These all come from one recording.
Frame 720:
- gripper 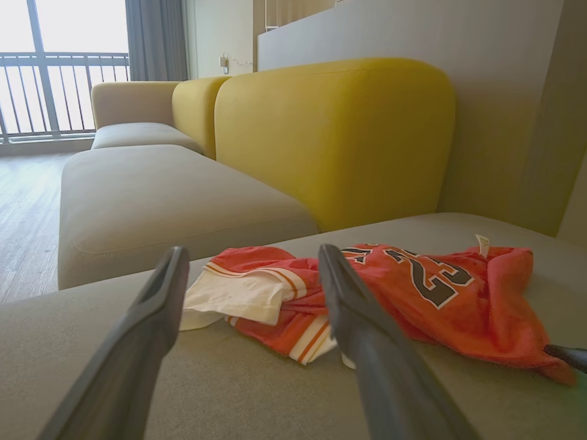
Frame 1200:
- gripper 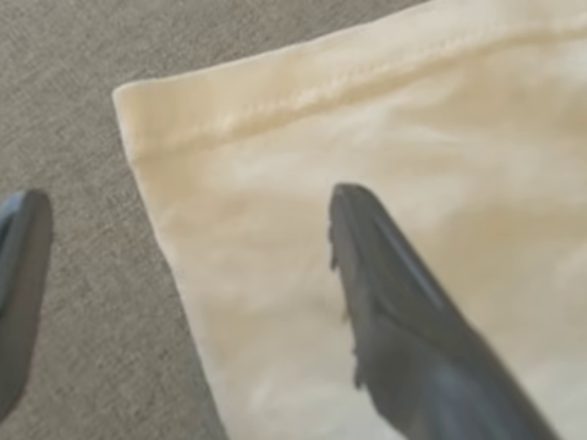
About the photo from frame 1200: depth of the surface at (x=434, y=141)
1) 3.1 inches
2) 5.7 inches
2
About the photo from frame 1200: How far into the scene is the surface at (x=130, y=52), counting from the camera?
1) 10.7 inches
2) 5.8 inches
2
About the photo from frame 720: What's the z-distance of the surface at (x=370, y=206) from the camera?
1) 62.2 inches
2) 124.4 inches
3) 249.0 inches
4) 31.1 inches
4
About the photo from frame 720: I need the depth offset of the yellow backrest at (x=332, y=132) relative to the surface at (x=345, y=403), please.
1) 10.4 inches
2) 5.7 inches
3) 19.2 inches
3
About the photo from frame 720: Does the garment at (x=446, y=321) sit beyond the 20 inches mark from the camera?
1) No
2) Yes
1
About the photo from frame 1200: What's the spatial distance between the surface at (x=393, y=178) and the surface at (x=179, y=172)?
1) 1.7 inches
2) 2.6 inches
1
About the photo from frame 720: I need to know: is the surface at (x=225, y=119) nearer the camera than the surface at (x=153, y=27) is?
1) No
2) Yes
2
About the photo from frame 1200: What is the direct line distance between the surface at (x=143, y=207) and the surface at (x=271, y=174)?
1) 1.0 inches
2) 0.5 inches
1
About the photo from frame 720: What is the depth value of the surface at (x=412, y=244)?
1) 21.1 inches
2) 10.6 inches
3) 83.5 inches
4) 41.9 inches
1
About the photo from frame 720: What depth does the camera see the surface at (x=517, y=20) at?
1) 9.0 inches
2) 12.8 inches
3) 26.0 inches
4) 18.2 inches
3
